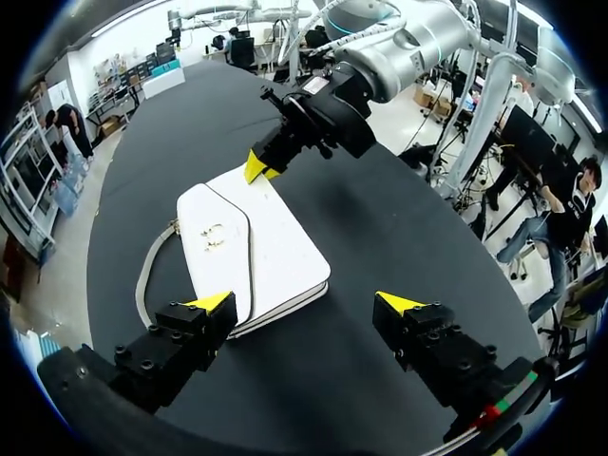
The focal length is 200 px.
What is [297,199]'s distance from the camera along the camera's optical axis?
0.311 meters

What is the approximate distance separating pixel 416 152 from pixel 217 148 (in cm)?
108.6

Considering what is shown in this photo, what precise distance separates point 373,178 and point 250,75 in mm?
929

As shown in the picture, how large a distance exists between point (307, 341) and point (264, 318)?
2.35 inches

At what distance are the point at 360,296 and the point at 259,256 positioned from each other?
0.130 m

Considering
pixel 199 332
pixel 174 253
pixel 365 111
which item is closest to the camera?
pixel 199 332

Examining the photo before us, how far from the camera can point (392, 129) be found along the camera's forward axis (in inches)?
81.17

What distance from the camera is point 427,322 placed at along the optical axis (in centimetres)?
6.3

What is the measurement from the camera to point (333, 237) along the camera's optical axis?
27.4cm

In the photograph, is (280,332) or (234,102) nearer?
(280,332)

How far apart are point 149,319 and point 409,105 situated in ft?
12.953

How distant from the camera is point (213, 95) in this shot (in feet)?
2.081

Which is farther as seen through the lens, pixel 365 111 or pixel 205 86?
pixel 205 86

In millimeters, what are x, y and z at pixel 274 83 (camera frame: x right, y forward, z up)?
(-126, 688, 602)

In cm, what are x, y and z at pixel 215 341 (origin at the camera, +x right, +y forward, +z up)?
(-4.4, 8.0, -5.7)

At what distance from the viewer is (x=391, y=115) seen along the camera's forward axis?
2.320m

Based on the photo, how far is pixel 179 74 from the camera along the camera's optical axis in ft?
2.927

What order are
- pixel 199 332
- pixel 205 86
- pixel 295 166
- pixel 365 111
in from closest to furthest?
pixel 199 332 → pixel 365 111 → pixel 295 166 → pixel 205 86

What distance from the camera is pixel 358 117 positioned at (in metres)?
0.163

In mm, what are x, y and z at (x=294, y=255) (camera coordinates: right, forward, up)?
(-9, 194, -28)

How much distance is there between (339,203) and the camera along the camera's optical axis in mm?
308

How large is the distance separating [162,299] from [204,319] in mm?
209

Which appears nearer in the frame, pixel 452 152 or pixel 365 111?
pixel 365 111
